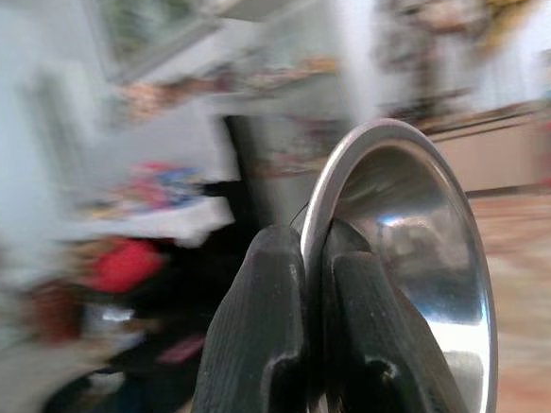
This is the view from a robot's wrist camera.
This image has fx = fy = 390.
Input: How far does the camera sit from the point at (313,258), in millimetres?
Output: 81 mm, roughly.
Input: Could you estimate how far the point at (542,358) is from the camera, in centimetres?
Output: It's roughly 34.5 cm from the lens.
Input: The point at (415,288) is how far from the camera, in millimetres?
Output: About 163 mm from the camera.
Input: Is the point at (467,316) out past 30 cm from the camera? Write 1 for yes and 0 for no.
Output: 0
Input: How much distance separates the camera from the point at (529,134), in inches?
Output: Roughly 34.1 in.
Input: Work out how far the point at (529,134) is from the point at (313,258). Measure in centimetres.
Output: It's about 98.7 cm.
